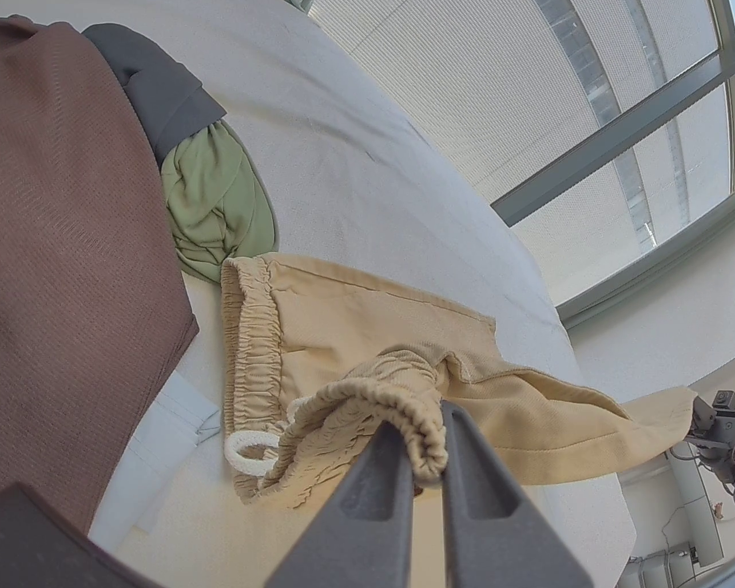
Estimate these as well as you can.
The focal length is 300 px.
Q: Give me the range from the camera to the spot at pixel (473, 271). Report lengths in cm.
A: 62.9
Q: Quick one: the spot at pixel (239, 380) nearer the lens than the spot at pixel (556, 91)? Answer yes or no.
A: Yes
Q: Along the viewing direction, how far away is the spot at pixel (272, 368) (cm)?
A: 18.2
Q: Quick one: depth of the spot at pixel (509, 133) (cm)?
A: 112.1
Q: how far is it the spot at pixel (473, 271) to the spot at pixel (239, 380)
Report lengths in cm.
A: 56.1
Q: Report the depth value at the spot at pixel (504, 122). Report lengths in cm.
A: 108.3
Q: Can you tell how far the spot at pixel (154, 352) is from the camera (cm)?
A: 15.5
